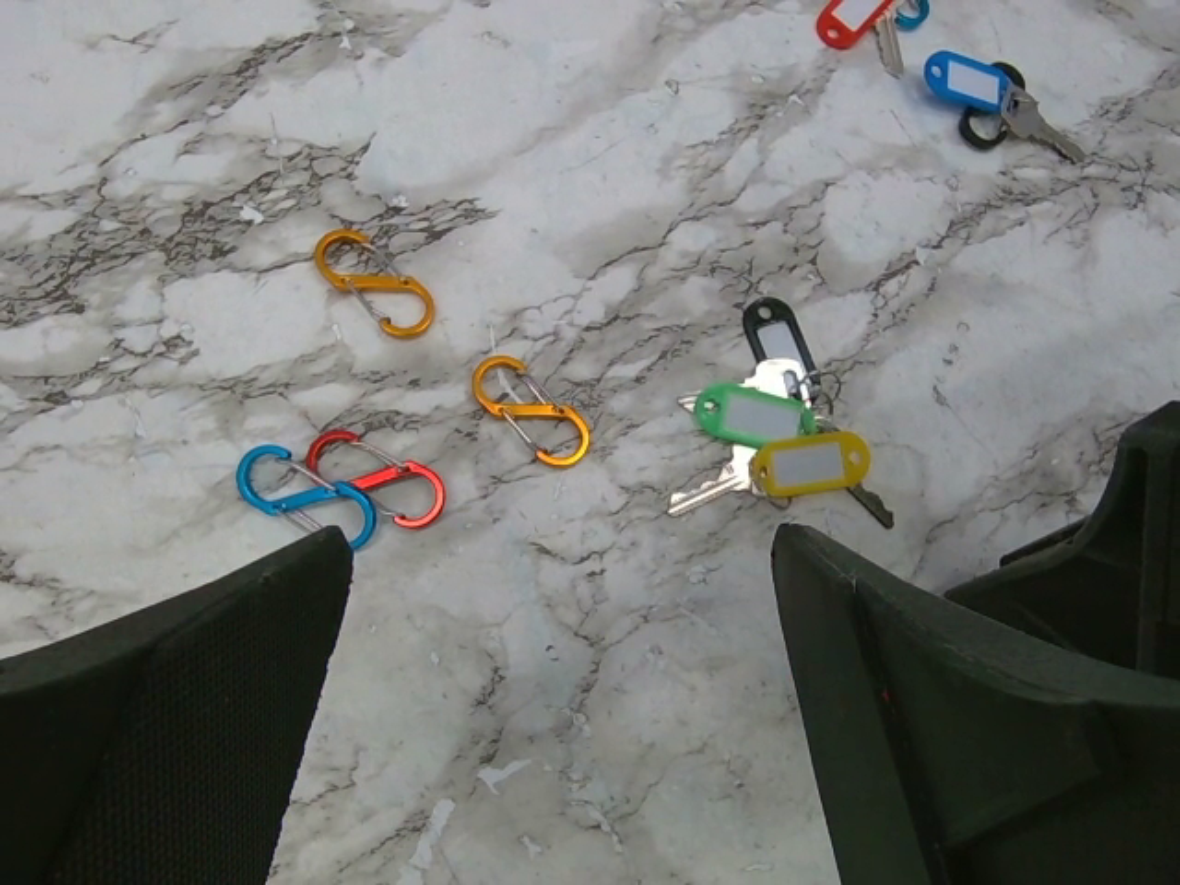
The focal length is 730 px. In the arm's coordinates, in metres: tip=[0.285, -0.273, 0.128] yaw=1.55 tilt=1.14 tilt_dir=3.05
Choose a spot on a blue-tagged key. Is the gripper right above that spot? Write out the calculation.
Blue-tagged key: pixel (967, 80)
Going straight down, the gripper lands at: (521, 587)
Offset right in the image ~ 0.197 m
Offset up in the image ~ 0.230 m
Image right, in the arm's axes = (cos(yaw), sin(yaw)) = (cos(1.55), sin(1.55)) = (0.021, 1.000)
Image up, in the arm's axes = (-sin(yaw), cos(yaw)) = (-1.000, 0.021)
Move = offset right * image right + offset up * image up = 0.197 * (0.021, 1.000) + 0.230 * (-1.000, 0.021) = (-0.226, 0.202) m
New position = tip + move = (0.285, -0.273) + (-0.226, 0.202) = (0.059, -0.071) m
Distance to move = sqrt((-0.226)**2 + 0.202**2) = 0.303 m
Lined up (within 0.02 m)? 0.303 >= 0.02, so no
